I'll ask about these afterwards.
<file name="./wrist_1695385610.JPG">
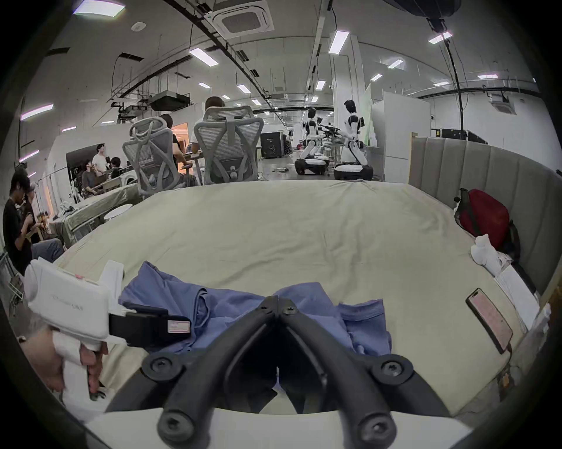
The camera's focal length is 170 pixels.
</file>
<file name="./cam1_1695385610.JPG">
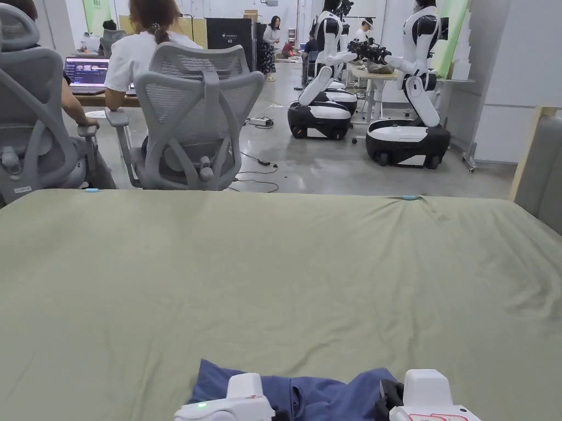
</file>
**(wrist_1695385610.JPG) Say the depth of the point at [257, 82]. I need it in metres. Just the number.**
5.75

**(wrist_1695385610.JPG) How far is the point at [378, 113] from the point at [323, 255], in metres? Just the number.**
3.55

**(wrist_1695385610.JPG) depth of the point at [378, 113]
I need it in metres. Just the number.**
2.43

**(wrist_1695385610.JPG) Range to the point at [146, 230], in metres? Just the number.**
0.52

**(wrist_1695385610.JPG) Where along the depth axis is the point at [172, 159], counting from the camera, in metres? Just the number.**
1.24

